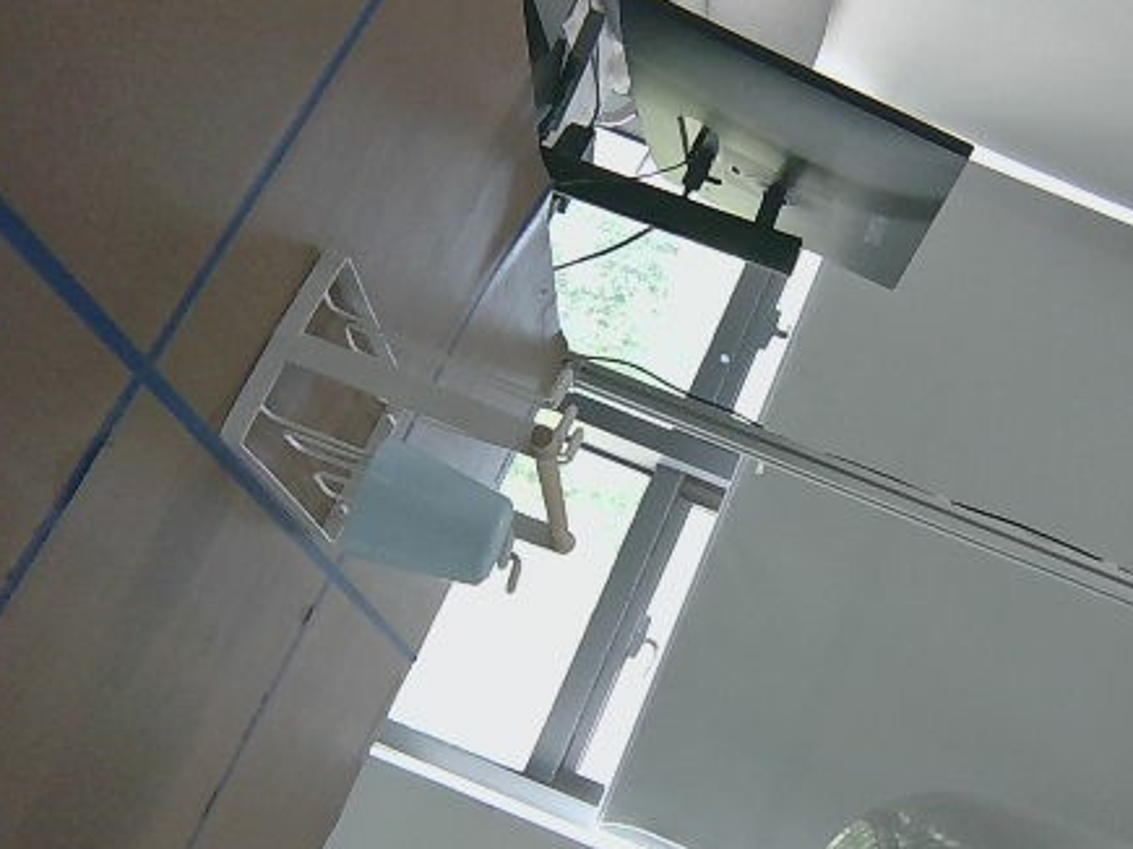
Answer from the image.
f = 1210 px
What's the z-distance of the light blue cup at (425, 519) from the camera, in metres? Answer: about 0.69 metres
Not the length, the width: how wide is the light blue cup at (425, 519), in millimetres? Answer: about 91 millimetres
